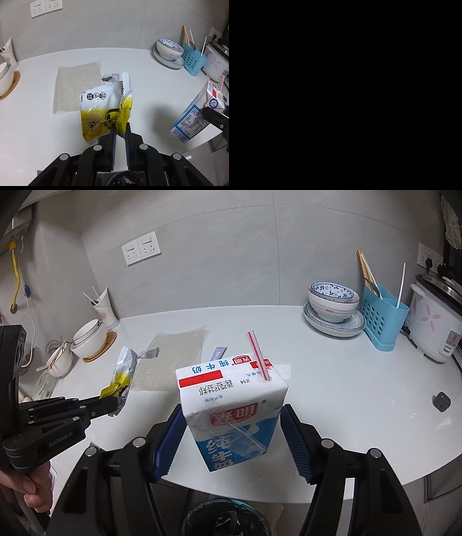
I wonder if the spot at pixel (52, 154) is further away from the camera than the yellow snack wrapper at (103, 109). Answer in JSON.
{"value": true}
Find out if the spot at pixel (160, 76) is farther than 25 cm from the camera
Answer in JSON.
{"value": true}
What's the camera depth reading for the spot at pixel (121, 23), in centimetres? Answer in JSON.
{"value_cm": 44.3}
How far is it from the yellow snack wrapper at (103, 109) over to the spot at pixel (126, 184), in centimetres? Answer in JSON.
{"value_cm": 73.4}
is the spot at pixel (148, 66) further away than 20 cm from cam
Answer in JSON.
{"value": true}
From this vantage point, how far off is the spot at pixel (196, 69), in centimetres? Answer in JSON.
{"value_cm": 45.2}
